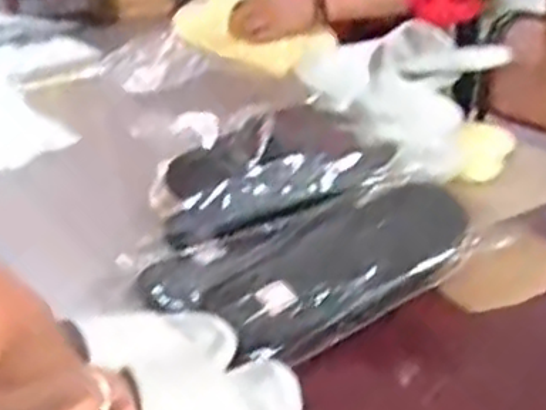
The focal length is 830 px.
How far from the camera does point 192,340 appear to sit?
775 millimetres

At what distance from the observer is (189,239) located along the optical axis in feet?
2.924

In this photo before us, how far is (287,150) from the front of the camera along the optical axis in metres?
0.926

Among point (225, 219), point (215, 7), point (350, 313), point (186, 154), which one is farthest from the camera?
point (215, 7)

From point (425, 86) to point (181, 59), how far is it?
19.48 inches

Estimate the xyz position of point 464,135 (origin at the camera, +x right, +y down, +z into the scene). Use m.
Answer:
(0.281, -0.101, 1.213)

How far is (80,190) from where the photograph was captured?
105.0cm

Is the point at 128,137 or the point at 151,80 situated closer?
the point at 128,137

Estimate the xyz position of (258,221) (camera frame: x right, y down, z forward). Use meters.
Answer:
(-0.016, 0.018, 0.895)

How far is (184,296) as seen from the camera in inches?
33.91

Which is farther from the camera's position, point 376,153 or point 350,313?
point 376,153

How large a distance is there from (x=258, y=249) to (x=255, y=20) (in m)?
0.619

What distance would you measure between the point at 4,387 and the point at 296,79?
0.975 m

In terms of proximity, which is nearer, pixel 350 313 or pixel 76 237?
pixel 350 313

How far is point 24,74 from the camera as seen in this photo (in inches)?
98.78

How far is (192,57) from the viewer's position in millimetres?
1541

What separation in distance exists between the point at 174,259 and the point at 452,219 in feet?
0.973

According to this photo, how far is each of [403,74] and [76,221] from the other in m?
0.541

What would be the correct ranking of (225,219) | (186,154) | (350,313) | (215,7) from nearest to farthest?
(350,313), (225,219), (186,154), (215,7)

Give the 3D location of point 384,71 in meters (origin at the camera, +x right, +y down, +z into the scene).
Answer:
(0.171, -0.204, 1.265)

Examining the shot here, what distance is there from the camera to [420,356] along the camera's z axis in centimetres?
78.6

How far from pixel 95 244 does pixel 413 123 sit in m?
0.462

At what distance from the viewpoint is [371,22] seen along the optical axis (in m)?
1.393
